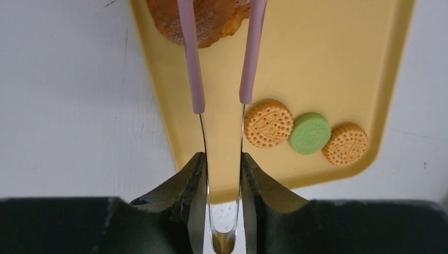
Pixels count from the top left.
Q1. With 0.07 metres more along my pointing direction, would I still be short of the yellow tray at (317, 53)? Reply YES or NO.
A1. YES

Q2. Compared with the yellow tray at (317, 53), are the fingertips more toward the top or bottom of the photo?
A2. bottom

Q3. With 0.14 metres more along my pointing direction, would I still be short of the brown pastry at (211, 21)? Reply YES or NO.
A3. NO

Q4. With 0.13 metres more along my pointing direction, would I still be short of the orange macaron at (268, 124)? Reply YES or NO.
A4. NO

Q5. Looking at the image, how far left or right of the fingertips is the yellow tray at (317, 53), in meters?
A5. 0.081 metres right

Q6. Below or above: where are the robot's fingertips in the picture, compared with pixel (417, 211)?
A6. above

